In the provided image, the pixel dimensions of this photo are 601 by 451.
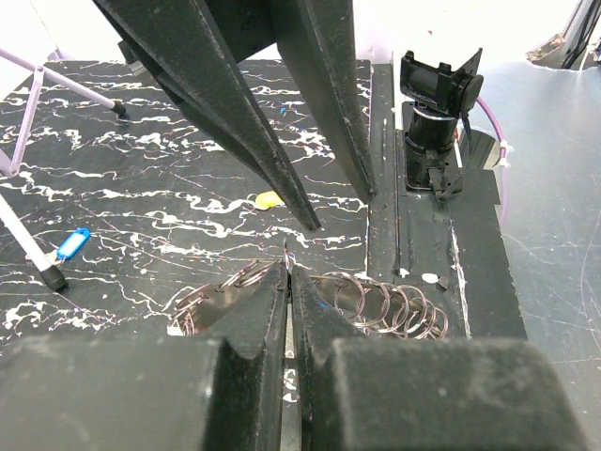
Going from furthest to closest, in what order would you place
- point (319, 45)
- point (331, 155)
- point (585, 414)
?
point (331, 155), point (585, 414), point (319, 45)

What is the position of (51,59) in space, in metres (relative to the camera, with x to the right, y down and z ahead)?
(-0.541, -0.377, 0.811)

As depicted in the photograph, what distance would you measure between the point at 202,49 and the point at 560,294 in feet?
1.402

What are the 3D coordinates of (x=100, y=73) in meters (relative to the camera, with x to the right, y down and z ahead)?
(-0.394, -0.316, 0.744)

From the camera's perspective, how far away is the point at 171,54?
0.093 m

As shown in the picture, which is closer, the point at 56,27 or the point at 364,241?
the point at 364,241

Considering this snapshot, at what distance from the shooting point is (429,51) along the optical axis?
40.5 cm

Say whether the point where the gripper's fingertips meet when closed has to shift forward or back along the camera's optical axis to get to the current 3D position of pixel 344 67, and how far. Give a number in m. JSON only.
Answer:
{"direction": "back", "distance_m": 0.040}

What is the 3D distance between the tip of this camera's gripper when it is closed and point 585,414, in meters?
0.326

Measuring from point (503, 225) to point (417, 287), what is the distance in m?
0.143

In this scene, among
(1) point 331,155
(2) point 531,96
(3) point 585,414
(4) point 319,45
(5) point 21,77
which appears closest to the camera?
(4) point 319,45

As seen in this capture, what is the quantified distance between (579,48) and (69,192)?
34.21 inches

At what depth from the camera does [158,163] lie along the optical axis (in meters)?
0.553

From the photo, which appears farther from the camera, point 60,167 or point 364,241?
point 60,167

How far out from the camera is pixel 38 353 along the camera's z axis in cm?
3.3

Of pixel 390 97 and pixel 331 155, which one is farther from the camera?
pixel 390 97

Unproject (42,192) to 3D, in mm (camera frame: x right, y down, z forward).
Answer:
(-366, -53, 530)

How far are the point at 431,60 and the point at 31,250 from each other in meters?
0.492

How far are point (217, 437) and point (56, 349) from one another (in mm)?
16

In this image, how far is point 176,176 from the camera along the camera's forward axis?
532 mm

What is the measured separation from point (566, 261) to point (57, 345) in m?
0.490

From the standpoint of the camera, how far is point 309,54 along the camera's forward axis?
11.1 centimetres

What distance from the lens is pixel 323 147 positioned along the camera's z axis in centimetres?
54.9

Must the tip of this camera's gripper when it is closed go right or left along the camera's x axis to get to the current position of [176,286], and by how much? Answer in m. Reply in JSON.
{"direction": "left", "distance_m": 0.131}

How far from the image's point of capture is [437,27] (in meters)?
0.385

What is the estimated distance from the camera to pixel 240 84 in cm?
10.3

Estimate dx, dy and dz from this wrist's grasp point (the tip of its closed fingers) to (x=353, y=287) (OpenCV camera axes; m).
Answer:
(0.027, 0.007, 0.004)
